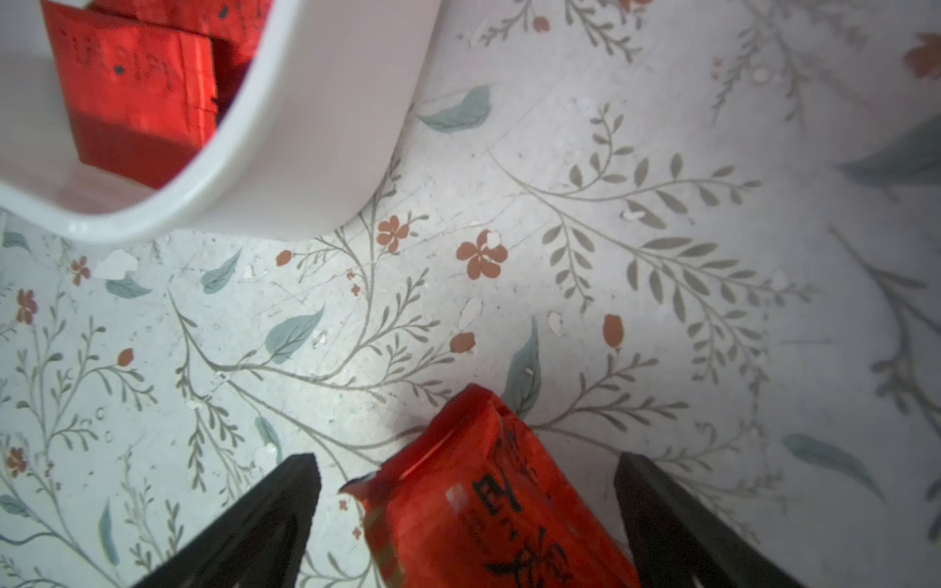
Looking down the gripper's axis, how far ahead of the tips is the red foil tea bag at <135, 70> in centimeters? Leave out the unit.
7.4
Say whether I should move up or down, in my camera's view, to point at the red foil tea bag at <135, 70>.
up
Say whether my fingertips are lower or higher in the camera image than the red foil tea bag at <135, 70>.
lower
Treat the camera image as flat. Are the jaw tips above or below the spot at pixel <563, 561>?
above
